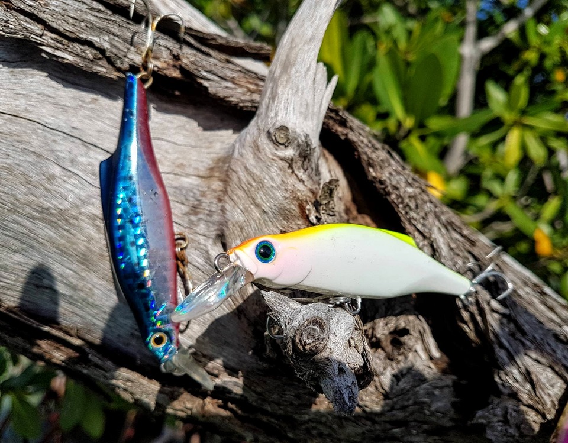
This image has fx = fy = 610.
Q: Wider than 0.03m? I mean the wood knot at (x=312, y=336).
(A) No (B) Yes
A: (A) No
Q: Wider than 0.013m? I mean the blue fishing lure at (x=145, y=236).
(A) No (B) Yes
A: (B) Yes
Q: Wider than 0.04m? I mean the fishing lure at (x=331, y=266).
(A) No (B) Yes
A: (A) No
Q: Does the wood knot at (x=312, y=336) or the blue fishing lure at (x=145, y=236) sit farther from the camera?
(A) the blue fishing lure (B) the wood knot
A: (A) the blue fishing lure
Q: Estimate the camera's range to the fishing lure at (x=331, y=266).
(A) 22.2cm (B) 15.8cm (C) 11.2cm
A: (A) 22.2cm
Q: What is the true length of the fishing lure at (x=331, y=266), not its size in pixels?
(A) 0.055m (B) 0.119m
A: (B) 0.119m
